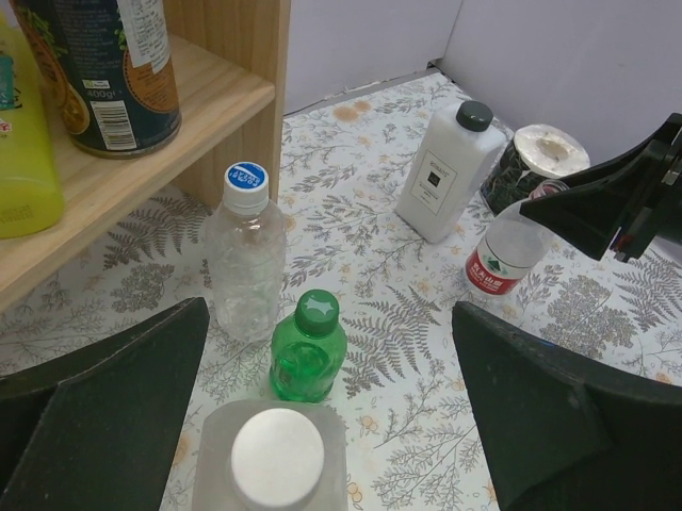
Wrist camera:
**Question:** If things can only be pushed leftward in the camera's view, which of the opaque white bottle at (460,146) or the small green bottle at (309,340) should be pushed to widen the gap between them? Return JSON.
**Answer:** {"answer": "the small green bottle"}

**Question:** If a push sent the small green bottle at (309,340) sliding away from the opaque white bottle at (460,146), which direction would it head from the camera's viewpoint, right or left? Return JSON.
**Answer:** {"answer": "left"}

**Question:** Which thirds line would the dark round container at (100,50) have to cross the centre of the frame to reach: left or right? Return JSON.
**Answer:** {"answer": "right"}

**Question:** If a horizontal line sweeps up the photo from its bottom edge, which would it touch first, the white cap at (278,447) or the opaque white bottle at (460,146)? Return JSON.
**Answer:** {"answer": "the white cap"}

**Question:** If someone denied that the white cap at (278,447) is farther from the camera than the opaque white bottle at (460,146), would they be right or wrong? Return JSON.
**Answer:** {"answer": "right"}

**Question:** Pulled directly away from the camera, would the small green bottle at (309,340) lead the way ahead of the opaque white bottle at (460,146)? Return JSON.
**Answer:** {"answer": "no"}

